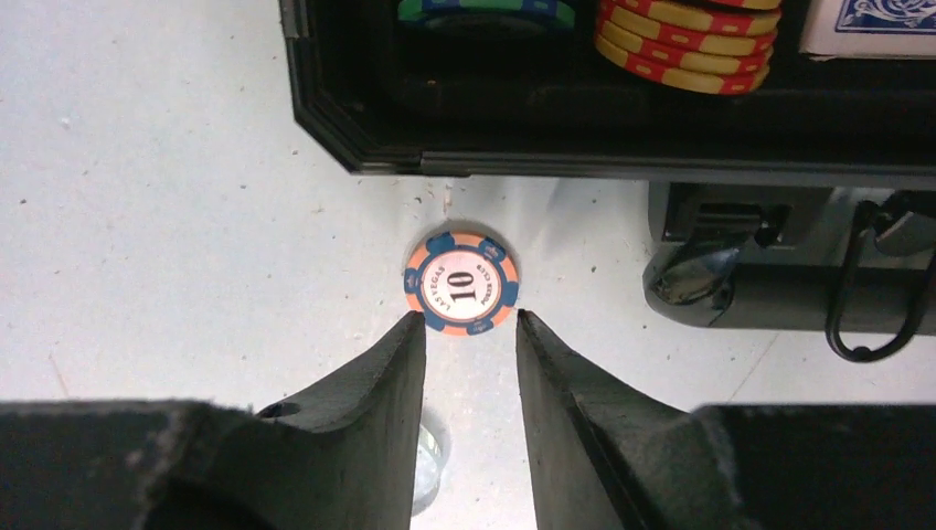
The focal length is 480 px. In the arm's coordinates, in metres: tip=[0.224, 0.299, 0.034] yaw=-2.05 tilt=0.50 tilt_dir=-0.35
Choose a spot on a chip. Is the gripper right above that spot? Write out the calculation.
Chip: pixel (459, 276)
Where the gripper would land: (475, 292)
Gap right in the picture: about -0.005 m
Gap up in the picture: about 0.006 m
Picture right, in the arm's axes = (cos(yaw), sin(yaw)) = (cos(-2.05), sin(-2.05)) = (-0.461, -0.887)
Picture up, in the arm's axes = (-sin(yaw), cos(yaw)) = (0.887, -0.461)
Move = gap right * picture right + gap up * picture up = -0.005 * (-0.461, -0.887) + 0.006 * (0.887, -0.461) = (0.008, 0.002) m
Target = tip + move = (0.224, 0.299) + (0.008, 0.002) = (0.232, 0.301) m
Length of the move = sqrt(0.008^2 + 0.002^2) = 0.008 m
Lined up (within 0.02 m)? 0.008 < 0.02, so yes
